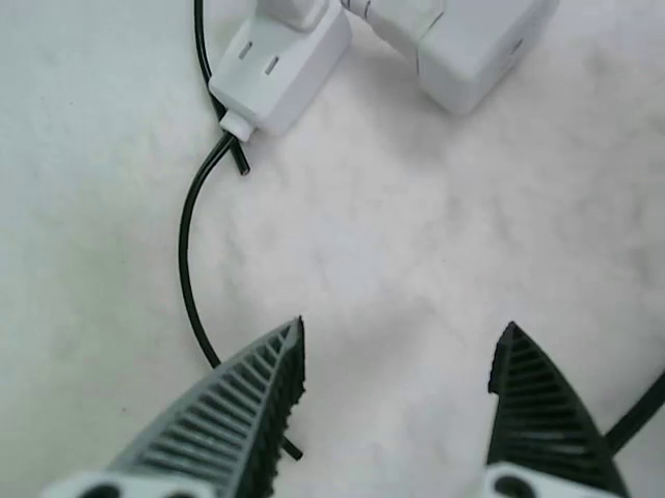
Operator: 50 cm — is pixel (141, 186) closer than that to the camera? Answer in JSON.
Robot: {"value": true}
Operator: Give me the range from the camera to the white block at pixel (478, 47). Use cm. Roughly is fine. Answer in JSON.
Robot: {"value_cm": 13}
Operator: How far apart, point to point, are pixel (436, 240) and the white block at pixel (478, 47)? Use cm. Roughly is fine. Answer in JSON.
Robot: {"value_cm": 6}
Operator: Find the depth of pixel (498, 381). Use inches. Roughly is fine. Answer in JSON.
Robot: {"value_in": 4}
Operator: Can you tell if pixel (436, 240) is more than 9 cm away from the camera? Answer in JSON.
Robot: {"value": true}
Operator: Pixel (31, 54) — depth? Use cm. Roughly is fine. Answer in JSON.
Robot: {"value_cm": 20}
